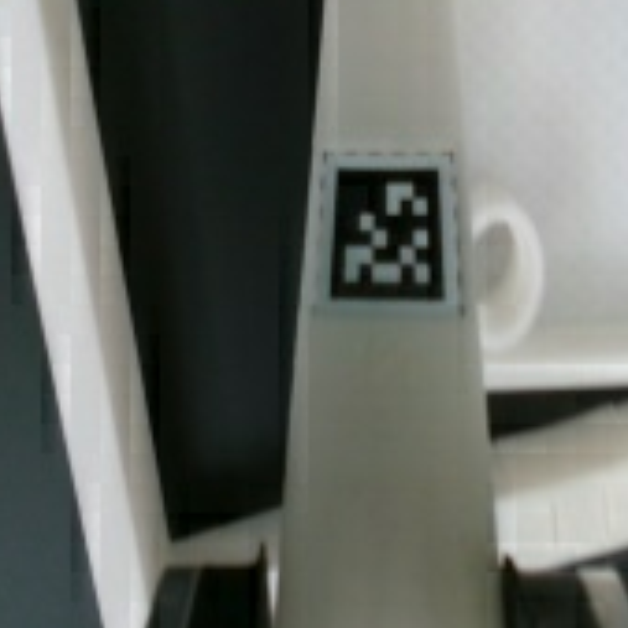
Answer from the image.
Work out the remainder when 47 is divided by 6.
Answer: The remainder is 5.
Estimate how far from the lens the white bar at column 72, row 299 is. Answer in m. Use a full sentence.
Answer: Seen from the camera, the white bar at column 72, row 299 lies at a depth of 0.234 metres.
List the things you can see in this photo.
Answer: A pale beam with a black-and-white square marker on it, a white ring-shaped handle, other white bars, dark panels or gaps, and dark gripper tips at the bottom edge.
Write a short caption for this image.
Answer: Square marker on a pale beam
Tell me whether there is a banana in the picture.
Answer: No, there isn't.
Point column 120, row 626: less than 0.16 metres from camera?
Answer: No.
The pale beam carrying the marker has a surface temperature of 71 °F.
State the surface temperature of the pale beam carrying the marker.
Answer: The surface temperature of the pale beam is 71 °F.
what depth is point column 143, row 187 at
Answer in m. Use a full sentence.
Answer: The depth of point column 143, row 187 is 0.250 metres.
